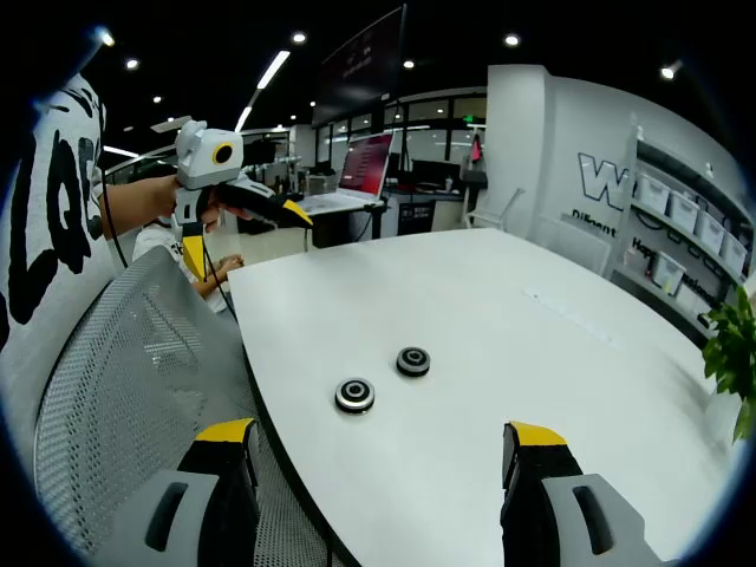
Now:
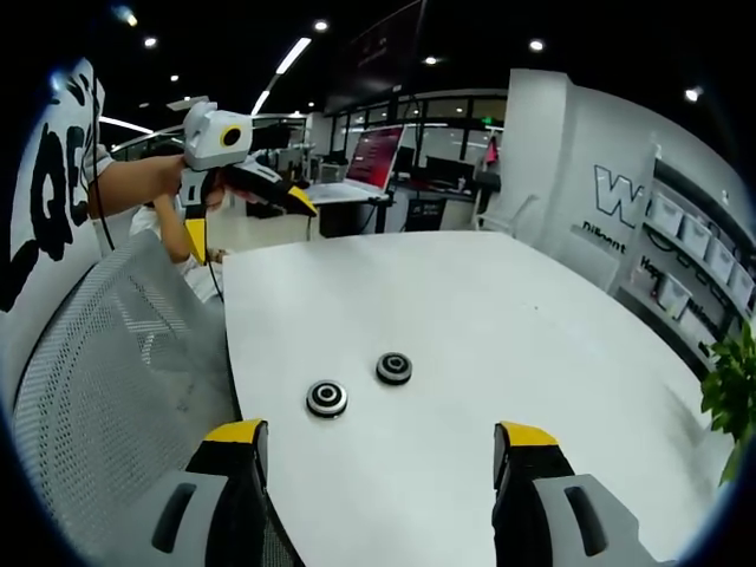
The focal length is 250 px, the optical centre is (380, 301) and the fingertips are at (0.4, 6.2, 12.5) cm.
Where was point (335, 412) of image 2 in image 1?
[363, 407]
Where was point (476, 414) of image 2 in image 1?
[494, 400]
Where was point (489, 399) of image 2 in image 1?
[504, 388]
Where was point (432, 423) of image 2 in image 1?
[455, 411]
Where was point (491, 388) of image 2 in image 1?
[504, 376]
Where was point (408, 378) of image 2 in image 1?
[427, 370]
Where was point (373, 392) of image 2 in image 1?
[397, 386]
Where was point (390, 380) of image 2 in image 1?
[411, 373]
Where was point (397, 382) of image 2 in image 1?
[417, 373]
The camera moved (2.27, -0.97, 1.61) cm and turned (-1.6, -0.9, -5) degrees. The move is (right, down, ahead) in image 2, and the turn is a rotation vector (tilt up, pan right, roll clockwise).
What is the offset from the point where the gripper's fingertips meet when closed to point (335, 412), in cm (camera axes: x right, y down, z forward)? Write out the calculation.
In image 1: (363, 407)
Lens distortion: too large to triangulate
Estimated depth ≈ 22.8 cm
Right of the camera ≈ -4.5 cm
Down from the camera ≈ 11.0 cm
From the fingertips = (right, down, depth) - fingertips = (-4.5, 11.0, 22.8) - (0.4, 6.2, 12.5) = (-4.9, 4.8, 10.3) cm
If I closed now, would that point be between the fingertips? no
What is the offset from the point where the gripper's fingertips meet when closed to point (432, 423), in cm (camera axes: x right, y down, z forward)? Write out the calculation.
In image 1: (455, 411)
Lens distortion: too large to triangulate
Estimated depth ≈ 24.4 cm
Right of the camera ≈ 5.7 cm
Down from the camera ≈ 13.2 cm
From the fingertips = (right, down, depth) - fingertips = (5.7, 13.2, 24.4) - (0.4, 6.2, 12.5) = (5.3, 7.0, 11.9) cm
If I closed now, would that point be between the fingertips? no
